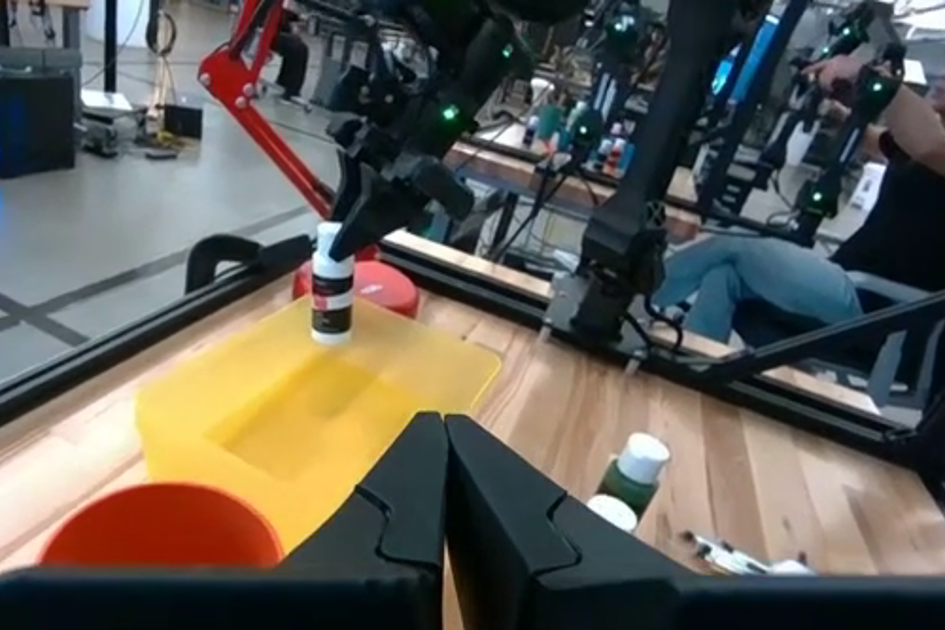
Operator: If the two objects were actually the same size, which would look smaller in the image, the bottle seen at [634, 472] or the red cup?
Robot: the bottle
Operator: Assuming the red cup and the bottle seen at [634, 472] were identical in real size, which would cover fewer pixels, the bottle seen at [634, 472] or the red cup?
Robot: the bottle
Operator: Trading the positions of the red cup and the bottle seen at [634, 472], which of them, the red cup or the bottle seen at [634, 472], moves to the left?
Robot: the bottle
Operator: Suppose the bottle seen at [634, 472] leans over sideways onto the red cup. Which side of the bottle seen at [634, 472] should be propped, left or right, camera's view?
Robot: left
